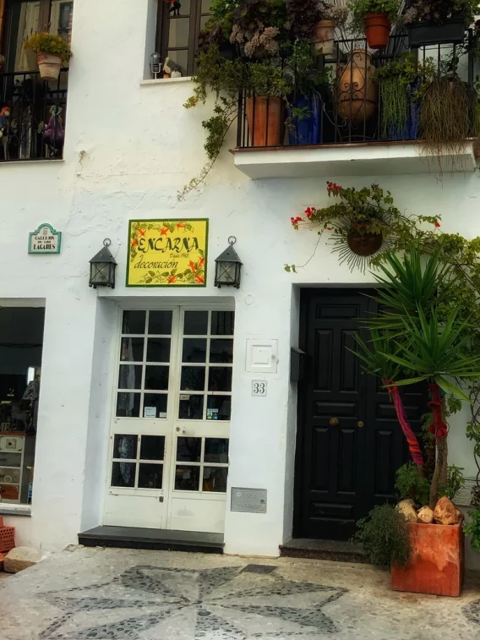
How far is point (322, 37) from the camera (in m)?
7.496
